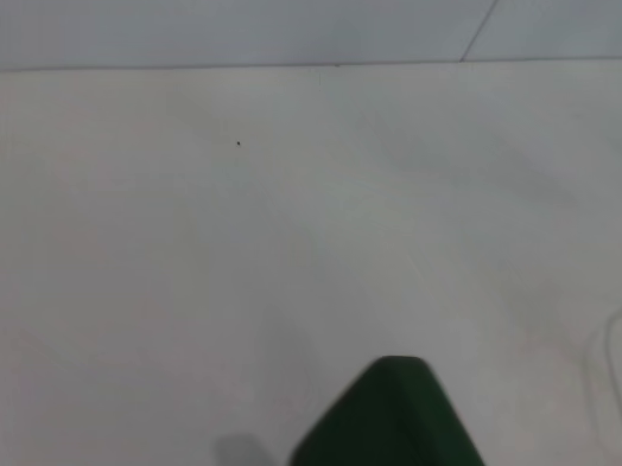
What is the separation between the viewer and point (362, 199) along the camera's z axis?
408 millimetres

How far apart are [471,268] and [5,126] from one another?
0.815 feet

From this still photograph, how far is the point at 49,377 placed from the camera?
259 millimetres

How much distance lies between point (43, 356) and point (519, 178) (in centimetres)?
34.0

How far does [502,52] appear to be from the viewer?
2.008ft

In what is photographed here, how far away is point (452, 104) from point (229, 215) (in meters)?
0.25

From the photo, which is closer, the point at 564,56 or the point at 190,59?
the point at 190,59

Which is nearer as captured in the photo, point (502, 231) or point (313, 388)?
point (313, 388)

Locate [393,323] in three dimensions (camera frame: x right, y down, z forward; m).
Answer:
(0.039, 0.043, 0.344)

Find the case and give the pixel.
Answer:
(391, 439)

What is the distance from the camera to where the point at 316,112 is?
0.46m

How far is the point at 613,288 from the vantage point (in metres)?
0.44

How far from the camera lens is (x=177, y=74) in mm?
430

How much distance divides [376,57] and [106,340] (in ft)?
1.07

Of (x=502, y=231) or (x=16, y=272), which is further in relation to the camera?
(x=502, y=231)

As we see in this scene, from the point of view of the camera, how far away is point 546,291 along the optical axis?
1.341 feet

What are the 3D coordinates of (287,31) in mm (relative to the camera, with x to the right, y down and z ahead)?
(-15, -128, 459)

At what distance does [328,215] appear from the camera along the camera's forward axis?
385mm
